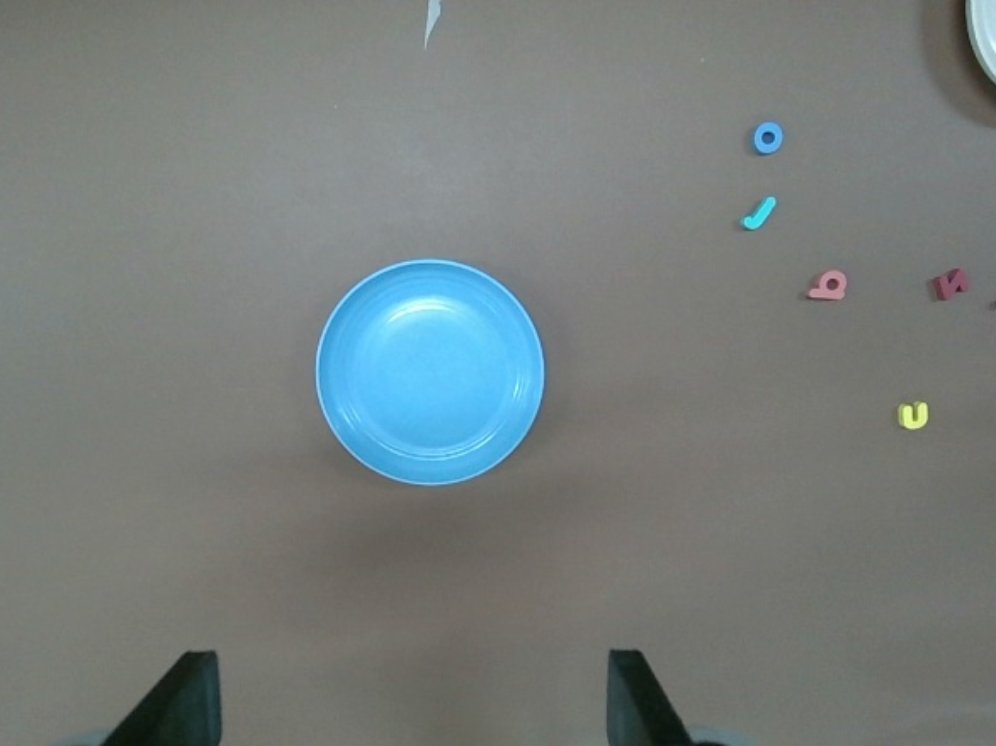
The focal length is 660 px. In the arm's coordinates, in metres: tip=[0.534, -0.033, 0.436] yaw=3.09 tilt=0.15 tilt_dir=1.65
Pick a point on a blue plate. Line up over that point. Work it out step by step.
Blue plate: pixel (430, 352)
Where the gripper would land: (436, 372)
Error right in the image: about -0.005 m
Error up in the image: about 0.018 m
Image right, in the arm's axes = (cos(yaw), sin(yaw)) = (cos(3.09), sin(3.09)) = (-0.999, 0.052)
Image up, in the arm's axes = (-sin(yaw), cos(yaw)) = (-0.052, -0.999)
Move = error right * image right + error up * image up = -0.005 * (-0.999, 0.052) + 0.018 * (-0.052, -0.999) = (0.004, -0.018) m
Goal = tip + move = (0.534, -0.033) + (0.004, -0.018) = (0.538, -0.051) m
Distance to move = sqrt(0.004^2 + (-0.018)^2) = 0.018 m
Lined up before moving (within 0.02 m)? 0.018 < 0.02, so yes
